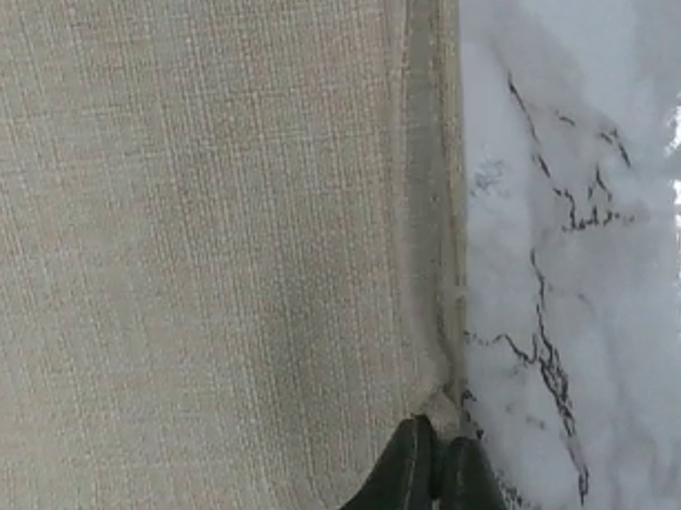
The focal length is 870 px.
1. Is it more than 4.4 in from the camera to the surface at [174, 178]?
Yes.
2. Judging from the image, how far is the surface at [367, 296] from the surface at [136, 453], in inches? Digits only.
2.0
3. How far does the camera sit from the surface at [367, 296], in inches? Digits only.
5.9
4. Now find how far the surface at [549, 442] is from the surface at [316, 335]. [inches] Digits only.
1.8
